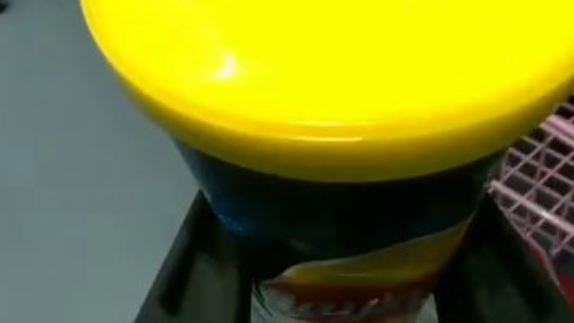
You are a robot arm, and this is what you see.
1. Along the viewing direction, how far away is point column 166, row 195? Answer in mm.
Its depth is about 1186 mm.
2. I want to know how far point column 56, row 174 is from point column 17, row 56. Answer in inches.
About 18.6 in.
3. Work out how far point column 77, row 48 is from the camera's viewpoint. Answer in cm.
Roughly 150.3 cm from the viewpoint.
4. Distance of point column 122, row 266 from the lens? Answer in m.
Point column 122, row 266 sits about 1.088 m away.
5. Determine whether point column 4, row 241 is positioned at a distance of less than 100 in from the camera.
yes
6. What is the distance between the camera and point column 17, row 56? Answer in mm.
Close to 1509 mm.
